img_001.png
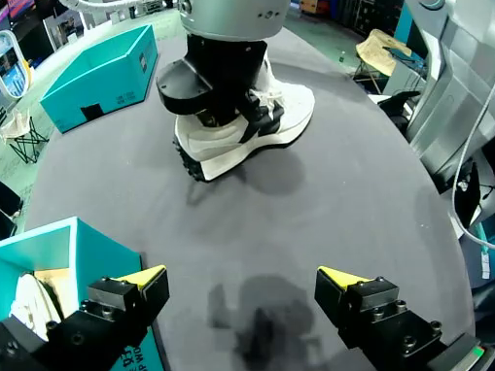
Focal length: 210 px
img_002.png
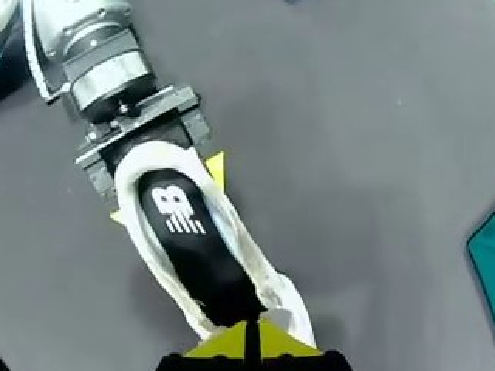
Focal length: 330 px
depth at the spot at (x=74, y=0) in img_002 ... 22.8cm
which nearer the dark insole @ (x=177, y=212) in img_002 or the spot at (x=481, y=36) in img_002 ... The dark insole @ (x=177, y=212) in img_002
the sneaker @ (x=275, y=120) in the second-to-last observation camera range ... 31.8cm
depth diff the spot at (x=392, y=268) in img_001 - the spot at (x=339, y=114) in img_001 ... -18.0cm
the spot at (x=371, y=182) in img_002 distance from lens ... 35.6cm
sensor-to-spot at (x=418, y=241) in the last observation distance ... 35.7cm
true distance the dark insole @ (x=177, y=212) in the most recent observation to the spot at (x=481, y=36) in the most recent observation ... 50.8cm
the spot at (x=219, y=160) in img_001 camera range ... 31.4cm
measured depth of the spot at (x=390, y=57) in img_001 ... 148.1cm
